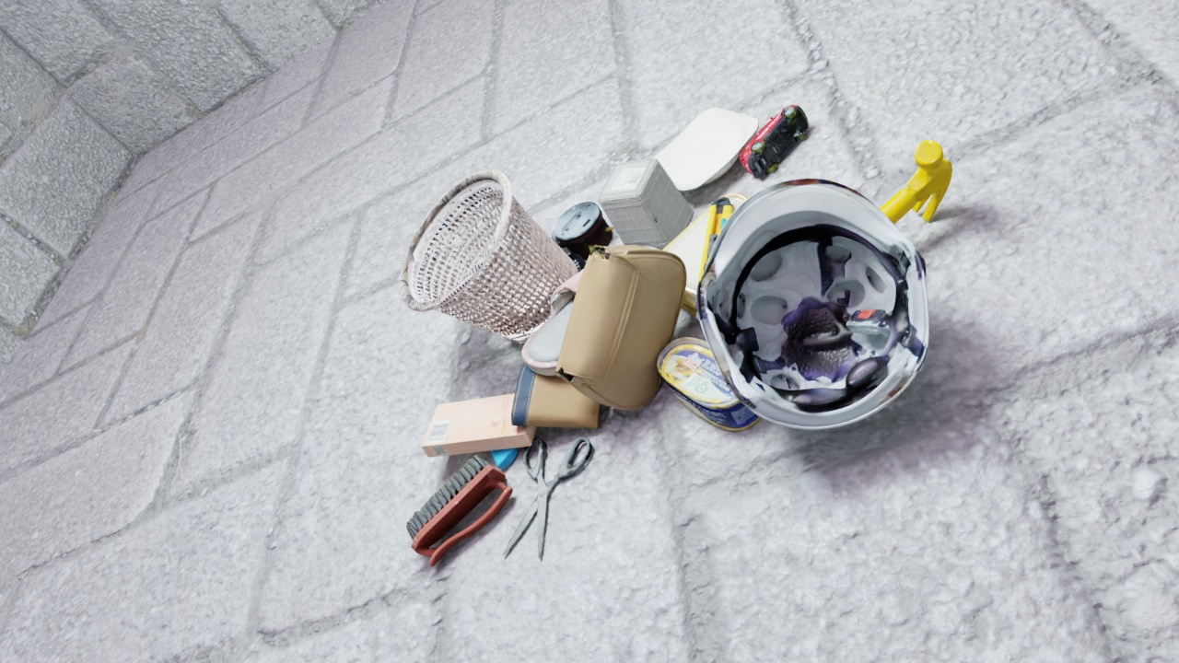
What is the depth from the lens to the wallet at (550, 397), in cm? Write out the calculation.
Opposite edges: (512, 408), (601, 408)
Real span across the line of sight ≈ 11.5 cm
Span in the image = 601 − 512 = 89 px
Focal length ≈ 850 px
Distance from the camera = focal length × real span ÷ span in the image = 850 × 11.5 ÷ 89 = 109.8 cm
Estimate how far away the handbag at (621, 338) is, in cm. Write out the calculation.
Opposite edges: (646, 246), (601, 405)
Real span across the line of sight ≈ 20.4 cm
Span in the image = √((646 − 601)² + (405 − 246)²) = 165 px
Distance from the camera = focal length × real span ÷ span in the image = 850 × 20.4 ÷ 165 = 105.1 cm
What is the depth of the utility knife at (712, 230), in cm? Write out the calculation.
Opposite edges: (733, 205), (700, 277)
Real span across the line of sight ≈ 10.2 cm
Span in the image = √((733 − 700)² + (277 − 205)²) = 79 px
Distance from the camera = focal length × real span ÷ span in the image = 850 × 10.2 ÷ 79 = 109.7 cm
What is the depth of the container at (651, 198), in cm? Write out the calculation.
Opposite edges: (614, 166), (669, 242)
Real span across the line of sight ≈ 13.8 cm
Span in the image = √((669 − 614)² + (242 − 166)²) = 94 px
Distance from the camera = focal length × real span ÷ span in the image = 850 × 13.8 ÷ 94 = 124.8 cm
